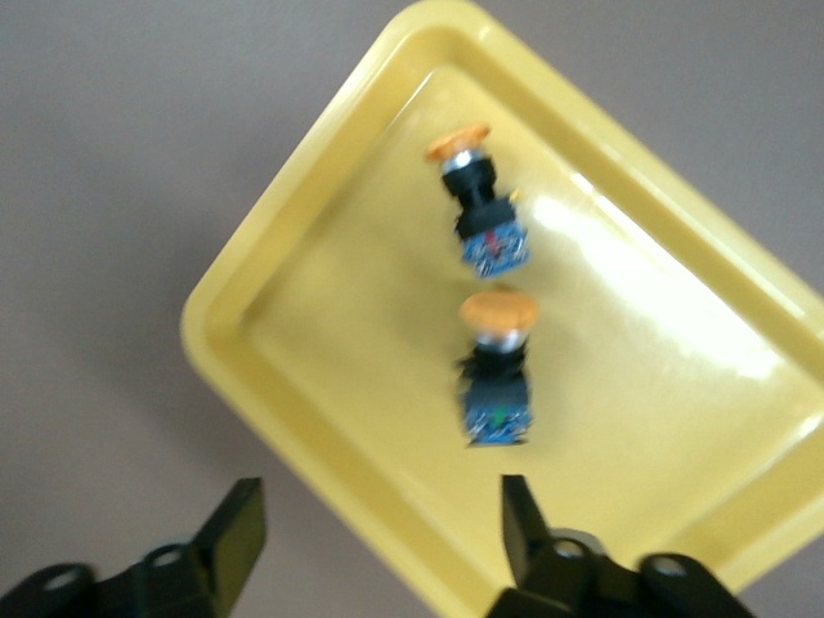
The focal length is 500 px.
Input: Is the fingertip distance to the yellow tray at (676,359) shorter than 300 mm?
Output: yes
